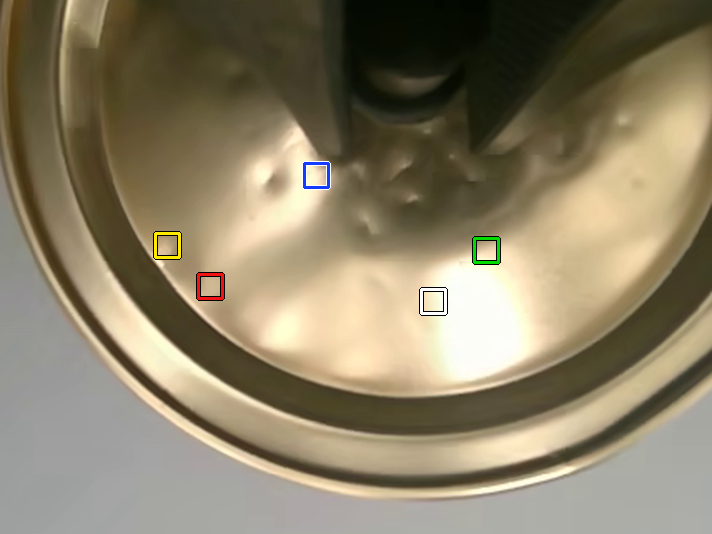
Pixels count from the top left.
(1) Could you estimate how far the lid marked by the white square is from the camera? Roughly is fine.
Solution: 140 mm
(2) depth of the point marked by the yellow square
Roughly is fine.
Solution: 142 mm
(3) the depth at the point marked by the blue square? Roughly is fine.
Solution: 139 mm
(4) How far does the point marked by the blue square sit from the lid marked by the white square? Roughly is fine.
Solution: 37 mm
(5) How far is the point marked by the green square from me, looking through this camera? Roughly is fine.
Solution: 139 mm
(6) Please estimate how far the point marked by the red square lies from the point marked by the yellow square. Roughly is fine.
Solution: 13 mm
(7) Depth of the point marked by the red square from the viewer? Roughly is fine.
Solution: 142 mm
